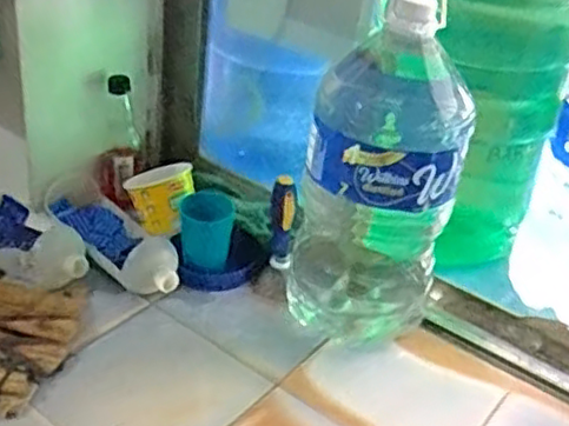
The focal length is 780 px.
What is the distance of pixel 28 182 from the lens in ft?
3.450

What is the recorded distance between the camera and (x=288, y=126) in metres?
1.146

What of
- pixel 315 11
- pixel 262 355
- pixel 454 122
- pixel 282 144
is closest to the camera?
pixel 454 122

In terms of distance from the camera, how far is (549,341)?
0.970 meters

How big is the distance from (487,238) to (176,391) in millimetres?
469

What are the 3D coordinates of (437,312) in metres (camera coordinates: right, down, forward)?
(0.200, 0.130, 1.026)

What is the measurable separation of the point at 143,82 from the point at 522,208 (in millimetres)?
529

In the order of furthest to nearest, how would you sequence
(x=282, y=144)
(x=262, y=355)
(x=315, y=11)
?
(x=282, y=144), (x=315, y=11), (x=262, y=355)

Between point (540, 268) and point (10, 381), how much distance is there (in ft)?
2.117

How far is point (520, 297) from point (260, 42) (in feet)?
1.587

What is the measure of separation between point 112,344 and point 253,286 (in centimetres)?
20.9

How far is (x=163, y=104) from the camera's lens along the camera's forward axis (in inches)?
41.59

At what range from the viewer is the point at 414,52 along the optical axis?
32.27 inches

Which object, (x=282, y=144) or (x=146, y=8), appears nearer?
(x=146, y=8)

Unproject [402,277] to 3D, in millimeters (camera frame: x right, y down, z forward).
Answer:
(136, 74, 904)

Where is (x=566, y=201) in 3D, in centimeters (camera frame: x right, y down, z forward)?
(33.3, -1.4, 92.6)

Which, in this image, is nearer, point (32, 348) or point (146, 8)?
point (32, 348)

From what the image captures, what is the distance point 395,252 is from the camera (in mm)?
875

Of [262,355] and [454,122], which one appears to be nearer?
[454,122]

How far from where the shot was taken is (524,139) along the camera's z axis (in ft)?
3.141

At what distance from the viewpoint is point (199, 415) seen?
82.1 centimetres

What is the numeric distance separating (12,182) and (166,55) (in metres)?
0.273

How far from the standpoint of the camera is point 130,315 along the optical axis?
0.940 m
